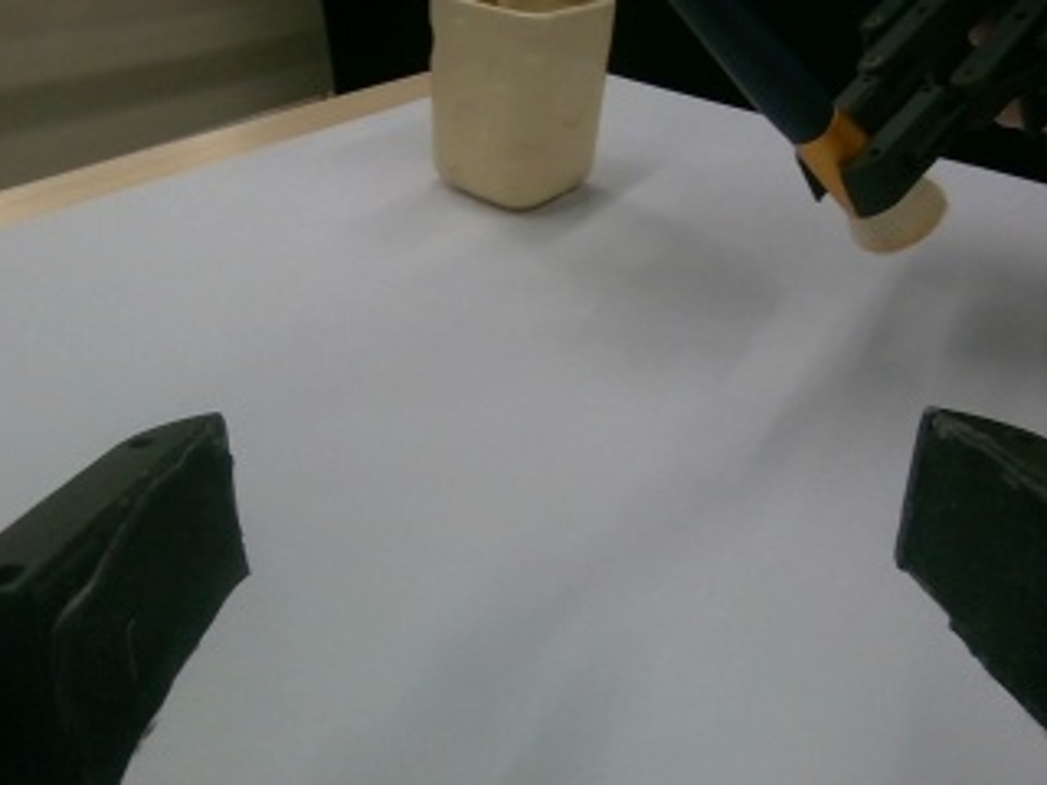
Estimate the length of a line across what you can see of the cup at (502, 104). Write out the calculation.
Physical size ≈ 9.6 cm
Edges: (433, 104), (600, 104)
Apparent size = 600 - 433 = 167 px
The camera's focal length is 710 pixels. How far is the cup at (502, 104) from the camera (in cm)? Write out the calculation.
Distance = focal length · physical size / apparent size = 710 · 9.6 / 167 = 40.8 cm
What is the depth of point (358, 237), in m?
0.389
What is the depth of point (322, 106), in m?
0.602
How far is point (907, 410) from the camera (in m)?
0.300
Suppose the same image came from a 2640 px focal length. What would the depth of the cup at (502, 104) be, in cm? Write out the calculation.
Distance = focal length · physical size / apparent size = 2640 · 9.6 / 167 = 151.8 cm
